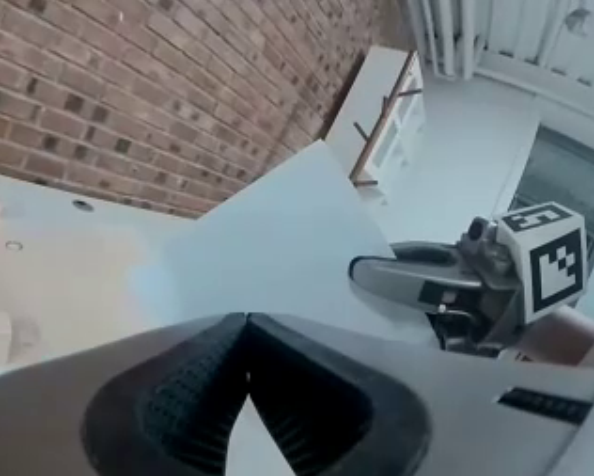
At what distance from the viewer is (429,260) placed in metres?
0.275

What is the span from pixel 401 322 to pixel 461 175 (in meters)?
2.476

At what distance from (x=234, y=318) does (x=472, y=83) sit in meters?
3.138

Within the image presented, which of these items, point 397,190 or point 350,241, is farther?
point 397,190

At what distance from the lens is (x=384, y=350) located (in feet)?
0.280

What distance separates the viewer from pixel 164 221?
0.863 m

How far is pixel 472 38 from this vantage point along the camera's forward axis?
1.628 meters

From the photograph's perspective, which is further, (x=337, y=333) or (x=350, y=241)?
(x=350, y=241)

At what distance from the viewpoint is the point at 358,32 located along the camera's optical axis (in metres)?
1.289

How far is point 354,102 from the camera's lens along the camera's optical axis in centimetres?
138.4

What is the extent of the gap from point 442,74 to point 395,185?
1281 mm

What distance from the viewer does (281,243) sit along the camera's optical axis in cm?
24.6

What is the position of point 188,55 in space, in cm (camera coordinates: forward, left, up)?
(68.1, 31.1, 53.5)

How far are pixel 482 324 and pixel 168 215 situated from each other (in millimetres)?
938

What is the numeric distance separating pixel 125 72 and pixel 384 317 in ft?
2.566

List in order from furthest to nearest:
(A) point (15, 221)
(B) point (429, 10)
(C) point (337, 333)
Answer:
1. (B) point (429, 10)
2. (A) point (15, 221)
3. (C) point (337, 333)

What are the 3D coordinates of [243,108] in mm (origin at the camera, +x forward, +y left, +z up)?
(969, 193, 483)

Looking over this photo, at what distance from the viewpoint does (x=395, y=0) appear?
1.455 m

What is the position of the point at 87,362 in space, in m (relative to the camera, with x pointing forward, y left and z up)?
(0.065, 0.055, -0.037)

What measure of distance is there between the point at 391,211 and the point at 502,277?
2.302m

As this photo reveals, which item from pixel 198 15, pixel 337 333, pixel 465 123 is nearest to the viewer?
pixel 337 333

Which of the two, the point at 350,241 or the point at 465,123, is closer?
the point at 350,241

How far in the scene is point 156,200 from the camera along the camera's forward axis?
891 mm
